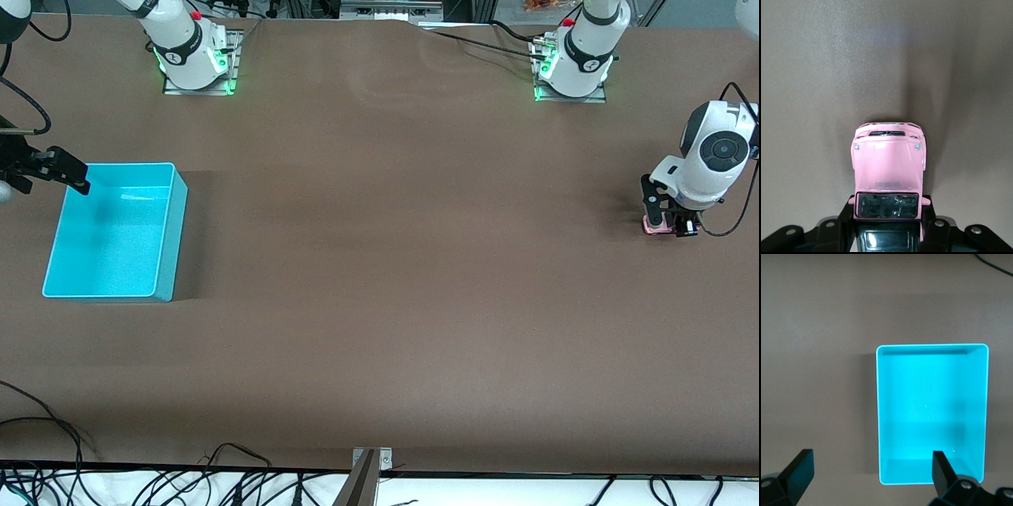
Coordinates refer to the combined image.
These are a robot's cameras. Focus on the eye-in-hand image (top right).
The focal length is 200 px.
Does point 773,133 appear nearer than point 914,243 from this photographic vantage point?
No

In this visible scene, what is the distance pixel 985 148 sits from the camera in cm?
15.5

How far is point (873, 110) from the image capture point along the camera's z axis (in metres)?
0.149

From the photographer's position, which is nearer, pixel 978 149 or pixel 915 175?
pixel 915 175

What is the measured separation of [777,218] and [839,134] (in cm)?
11.2

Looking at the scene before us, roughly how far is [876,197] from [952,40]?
110 mm

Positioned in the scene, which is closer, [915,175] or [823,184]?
[915,175]

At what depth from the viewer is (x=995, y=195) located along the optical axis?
0.174 m

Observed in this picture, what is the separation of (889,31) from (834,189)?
13.5 cm

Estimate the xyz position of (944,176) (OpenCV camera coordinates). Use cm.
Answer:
(4.9, 4.3, 16.8)

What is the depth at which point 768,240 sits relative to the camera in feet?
0.343

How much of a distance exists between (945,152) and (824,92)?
3.97 inches

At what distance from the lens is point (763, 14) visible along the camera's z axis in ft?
0.422

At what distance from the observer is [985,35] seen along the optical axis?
12.3cm

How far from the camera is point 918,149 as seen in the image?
132mm

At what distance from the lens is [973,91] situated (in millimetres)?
138

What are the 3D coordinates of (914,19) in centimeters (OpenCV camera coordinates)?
(1.6, -6.5, 12.3)
